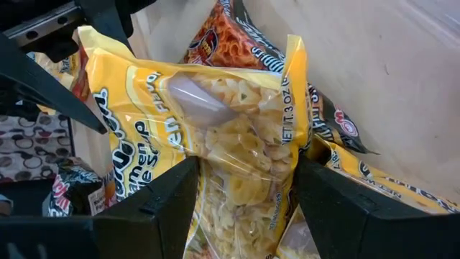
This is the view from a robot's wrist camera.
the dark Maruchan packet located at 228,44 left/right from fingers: left by 1.0 cm
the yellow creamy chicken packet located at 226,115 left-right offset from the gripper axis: left by 1.1 cm
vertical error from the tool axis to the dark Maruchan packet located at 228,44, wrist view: up by 5.4 cm
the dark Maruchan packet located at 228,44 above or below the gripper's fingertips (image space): above
